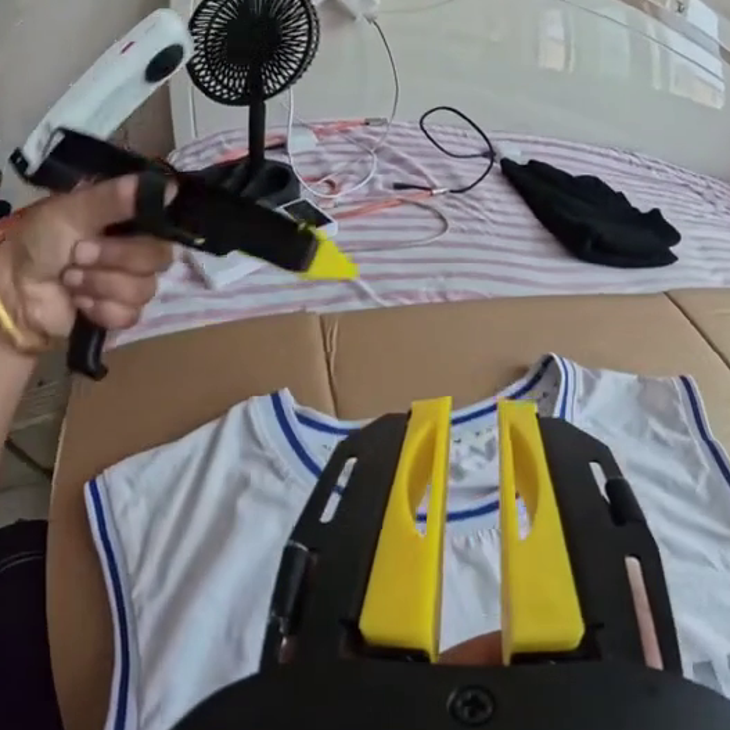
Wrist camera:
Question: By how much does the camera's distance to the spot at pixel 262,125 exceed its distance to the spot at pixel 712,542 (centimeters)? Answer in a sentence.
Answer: The spot at pixel 262,125 is farther from the camera than the spot at pixel 712,542 by 39.2 centimetres.

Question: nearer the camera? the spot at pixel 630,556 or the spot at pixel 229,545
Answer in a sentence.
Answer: Comparing the spot at pixel 630,556 with the spot at pixel 229,545, the nearer to the camera is the spot at pixel 630,556.

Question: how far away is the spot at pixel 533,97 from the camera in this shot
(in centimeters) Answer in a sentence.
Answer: The camera is separated from the spot at pixel 533,97 by 86.6 centimetres.

